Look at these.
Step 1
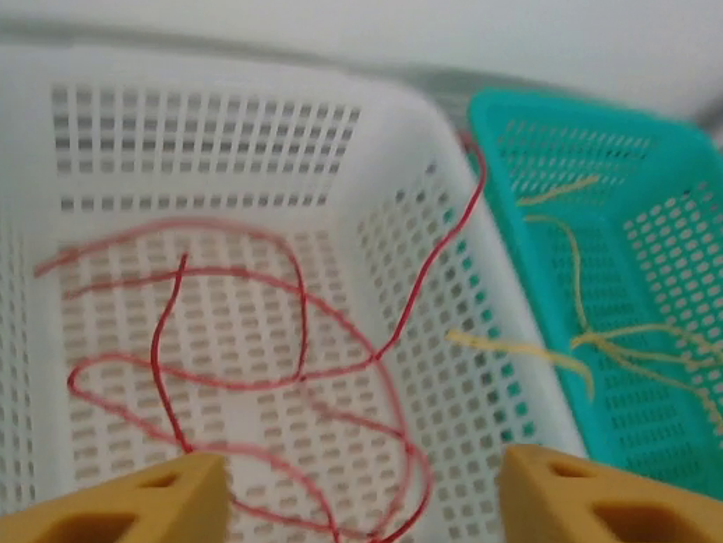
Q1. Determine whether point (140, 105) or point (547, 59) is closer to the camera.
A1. Point (140, 105)

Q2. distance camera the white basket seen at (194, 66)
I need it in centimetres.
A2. 27.0 centimetres

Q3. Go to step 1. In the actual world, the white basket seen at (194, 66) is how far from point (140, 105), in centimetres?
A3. 3.4 centimetres

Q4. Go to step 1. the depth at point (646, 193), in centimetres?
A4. 49.2 centimetres

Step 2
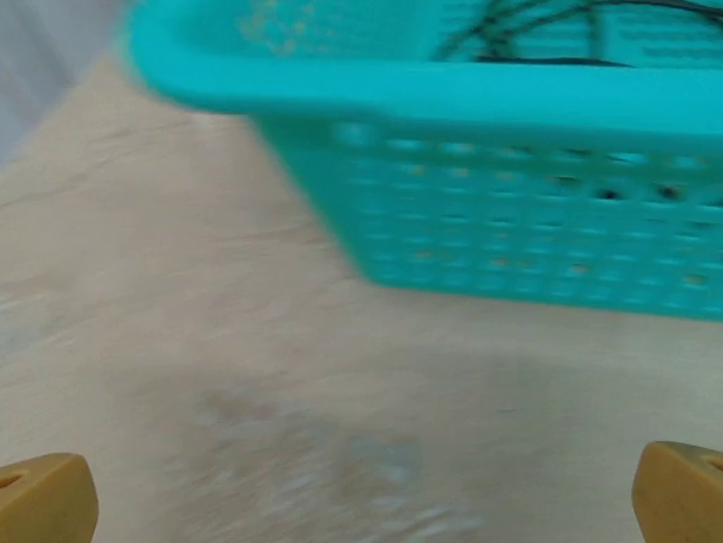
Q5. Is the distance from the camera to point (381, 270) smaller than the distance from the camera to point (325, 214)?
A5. No

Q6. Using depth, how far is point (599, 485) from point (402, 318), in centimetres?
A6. 7.6 centimetres

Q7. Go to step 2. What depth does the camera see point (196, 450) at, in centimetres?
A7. 16.5 centimetres

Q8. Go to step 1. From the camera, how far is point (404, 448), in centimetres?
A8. 33.2 centimetres

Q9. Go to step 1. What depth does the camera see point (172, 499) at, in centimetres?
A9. 7.3 centimetres

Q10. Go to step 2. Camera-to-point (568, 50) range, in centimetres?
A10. 26.5 centimetres

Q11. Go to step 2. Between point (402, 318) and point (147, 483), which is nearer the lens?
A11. Point (147, 483)

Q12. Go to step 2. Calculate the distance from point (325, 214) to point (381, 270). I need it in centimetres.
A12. 3.6 centimetres

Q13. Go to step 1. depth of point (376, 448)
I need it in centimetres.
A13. 32.6 centimetres

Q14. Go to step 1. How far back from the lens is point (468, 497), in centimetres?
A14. 29.9 centimetres

